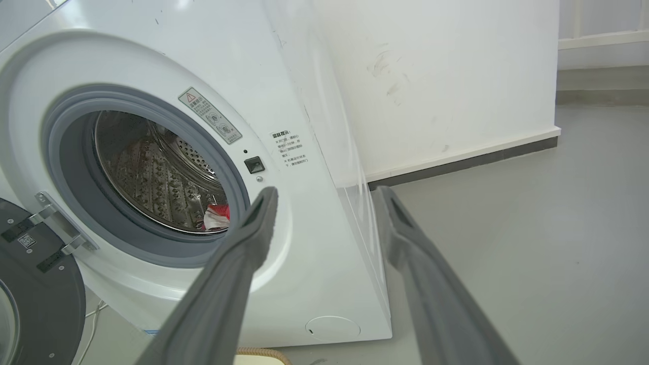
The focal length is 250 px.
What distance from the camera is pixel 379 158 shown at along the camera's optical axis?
0.973 meters

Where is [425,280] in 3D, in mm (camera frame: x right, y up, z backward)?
(29, -28, -69)

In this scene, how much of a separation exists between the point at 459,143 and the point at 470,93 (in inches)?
6.94

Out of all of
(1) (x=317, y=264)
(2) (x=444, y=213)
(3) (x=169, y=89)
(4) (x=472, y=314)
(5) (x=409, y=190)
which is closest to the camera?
(4) (x=472, y=314)

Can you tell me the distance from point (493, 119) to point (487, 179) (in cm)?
20.6

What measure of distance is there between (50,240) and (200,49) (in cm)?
46.5

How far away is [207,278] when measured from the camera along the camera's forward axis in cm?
6.9

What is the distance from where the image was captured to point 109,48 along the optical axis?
0.276 meters

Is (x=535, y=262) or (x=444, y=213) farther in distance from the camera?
(x=444, y=213)

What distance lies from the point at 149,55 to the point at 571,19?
163.0 cm

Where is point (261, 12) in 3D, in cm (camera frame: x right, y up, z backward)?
(-5.8, 15.8, -23.4)

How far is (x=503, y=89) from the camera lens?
78.0 centimetres

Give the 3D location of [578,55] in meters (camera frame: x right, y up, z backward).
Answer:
(1.216, 0.587, -1.110)

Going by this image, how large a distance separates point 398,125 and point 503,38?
1.273 feet

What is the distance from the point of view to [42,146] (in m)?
0.364

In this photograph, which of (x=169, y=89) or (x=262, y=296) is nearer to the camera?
(x=169, y=89)

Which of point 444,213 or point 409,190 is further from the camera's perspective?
point 409,190

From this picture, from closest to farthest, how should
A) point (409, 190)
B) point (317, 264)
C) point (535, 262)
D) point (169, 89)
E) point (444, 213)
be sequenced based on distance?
1. point (169, 89)
2. point (317, 264)
3. point (535, 262)
4. point (444, 213)
5. point (409, 190)

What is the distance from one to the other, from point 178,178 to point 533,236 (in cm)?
98.6

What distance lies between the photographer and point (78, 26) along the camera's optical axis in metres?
0.253

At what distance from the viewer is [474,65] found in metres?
0.758

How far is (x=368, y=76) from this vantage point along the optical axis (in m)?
0.821

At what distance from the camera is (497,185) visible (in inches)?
32.03
